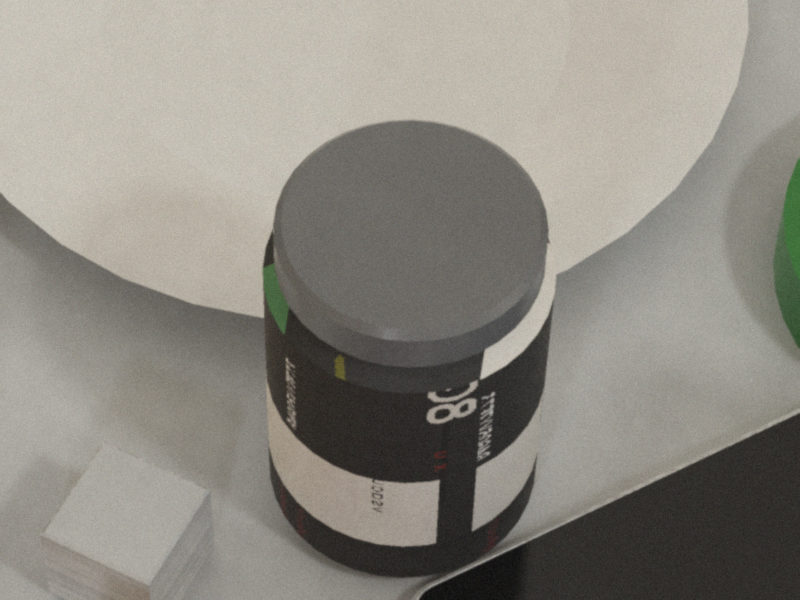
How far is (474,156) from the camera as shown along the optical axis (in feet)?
2.37

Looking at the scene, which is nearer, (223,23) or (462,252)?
(462,252)

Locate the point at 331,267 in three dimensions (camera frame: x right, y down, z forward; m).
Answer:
(-0.016, -0.008, 0.702)

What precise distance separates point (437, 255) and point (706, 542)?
0.13 meters

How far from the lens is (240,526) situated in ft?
2.60

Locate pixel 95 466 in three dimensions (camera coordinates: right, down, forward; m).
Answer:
(-0.080, 0.044, 0.766)

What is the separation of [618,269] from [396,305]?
16.3 centimetres

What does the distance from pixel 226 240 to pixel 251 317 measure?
2.3 centimetres

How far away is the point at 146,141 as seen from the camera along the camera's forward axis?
86.2 centimetres

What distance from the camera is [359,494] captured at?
0.75 meters

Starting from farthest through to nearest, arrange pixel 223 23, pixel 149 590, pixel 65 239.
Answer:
pixel 223 23
pixel 65 239
pixel 149 590

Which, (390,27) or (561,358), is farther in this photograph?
(390,27)

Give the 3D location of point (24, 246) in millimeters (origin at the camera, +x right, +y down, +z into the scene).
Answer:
(-108, -15, 846)

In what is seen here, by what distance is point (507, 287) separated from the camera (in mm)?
699

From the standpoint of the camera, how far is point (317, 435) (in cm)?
73.5

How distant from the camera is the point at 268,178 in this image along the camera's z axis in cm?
85.7

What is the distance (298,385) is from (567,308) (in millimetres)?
135

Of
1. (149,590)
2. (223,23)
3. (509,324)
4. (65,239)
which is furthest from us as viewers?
(223,23)

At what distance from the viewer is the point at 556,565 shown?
2.556 ft

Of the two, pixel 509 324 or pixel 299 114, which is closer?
pixel 509 324

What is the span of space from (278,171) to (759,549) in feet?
0.60

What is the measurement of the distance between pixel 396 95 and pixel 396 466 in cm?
17.6

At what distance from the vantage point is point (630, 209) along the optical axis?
0.83 m
